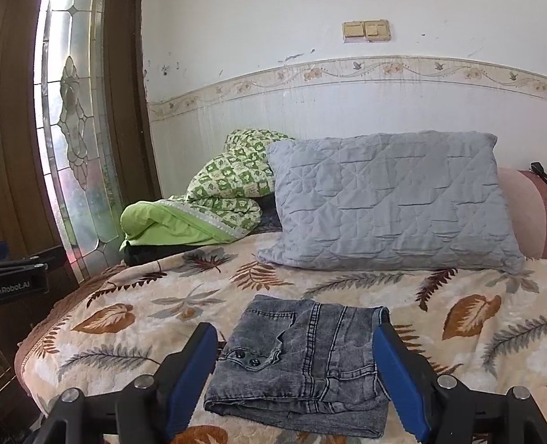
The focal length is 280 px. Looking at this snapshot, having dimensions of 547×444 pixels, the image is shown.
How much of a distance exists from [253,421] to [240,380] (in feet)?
0.217

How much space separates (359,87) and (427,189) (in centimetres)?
52.6

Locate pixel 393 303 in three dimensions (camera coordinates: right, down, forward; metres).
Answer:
(0.231, 0.155, 0.482)

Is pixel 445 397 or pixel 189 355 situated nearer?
pixel 445 397

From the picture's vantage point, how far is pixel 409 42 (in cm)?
75.7

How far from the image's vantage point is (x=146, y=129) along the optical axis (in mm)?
1226

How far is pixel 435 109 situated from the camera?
2.643ft

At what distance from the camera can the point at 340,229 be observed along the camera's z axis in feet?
2.022

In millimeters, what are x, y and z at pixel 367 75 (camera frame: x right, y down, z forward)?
(329, -547, 870)

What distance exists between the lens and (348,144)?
27.72 inches

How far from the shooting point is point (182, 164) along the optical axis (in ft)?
4.434

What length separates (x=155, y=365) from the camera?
0.378 meters

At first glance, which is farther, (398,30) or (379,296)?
(398,30)

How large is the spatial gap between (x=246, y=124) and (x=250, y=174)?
1.331 feet

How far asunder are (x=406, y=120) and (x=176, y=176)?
111.7 cm

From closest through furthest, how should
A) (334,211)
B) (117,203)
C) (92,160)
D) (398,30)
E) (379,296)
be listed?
(379,296)
(334,211)
(398,30)
(92,160)
(117,203)

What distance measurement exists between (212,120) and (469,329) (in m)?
1.226

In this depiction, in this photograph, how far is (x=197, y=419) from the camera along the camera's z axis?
28.7 cm

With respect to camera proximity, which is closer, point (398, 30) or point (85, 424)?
point (85, 424)

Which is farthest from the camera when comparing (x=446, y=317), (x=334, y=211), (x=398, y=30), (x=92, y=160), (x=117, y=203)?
(x=117, y=203)

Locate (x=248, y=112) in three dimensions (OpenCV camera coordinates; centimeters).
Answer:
(-11.1, -46.9, 111.3)

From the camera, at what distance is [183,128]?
1278 mm

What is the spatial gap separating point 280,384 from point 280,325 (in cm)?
13.4
